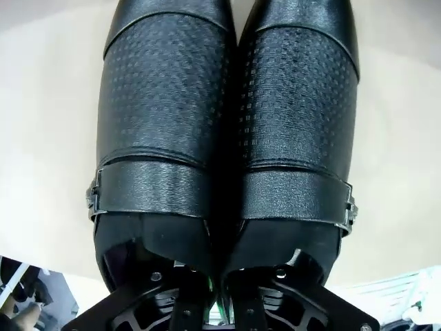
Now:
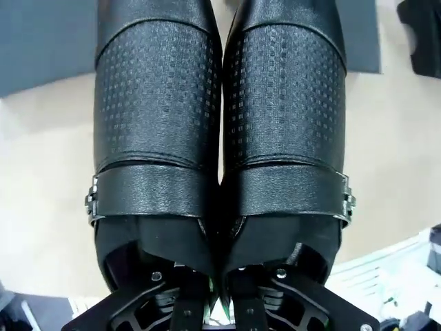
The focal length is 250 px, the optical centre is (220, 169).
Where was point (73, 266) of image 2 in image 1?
[48, 236]
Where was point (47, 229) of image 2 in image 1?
[12, 181]
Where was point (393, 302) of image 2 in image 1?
[417, 307]
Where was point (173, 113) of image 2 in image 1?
moved
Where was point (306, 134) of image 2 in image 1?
moved
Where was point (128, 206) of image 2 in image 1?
moved
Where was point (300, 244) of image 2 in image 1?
moved
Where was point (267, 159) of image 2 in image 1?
moved
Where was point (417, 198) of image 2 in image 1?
out of view
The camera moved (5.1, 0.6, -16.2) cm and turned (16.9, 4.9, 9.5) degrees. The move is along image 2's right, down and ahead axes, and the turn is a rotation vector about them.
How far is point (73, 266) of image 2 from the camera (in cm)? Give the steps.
Match in image 1: (48, 236)
Lens distortion: too large to triangulate
Depth by eye ≈ 33.0 cm
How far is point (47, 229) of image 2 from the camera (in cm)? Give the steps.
Match in image 1: (12, 181)
Lens distortion: too large to triangulate
Depth by eye ≈ 32.0 cm
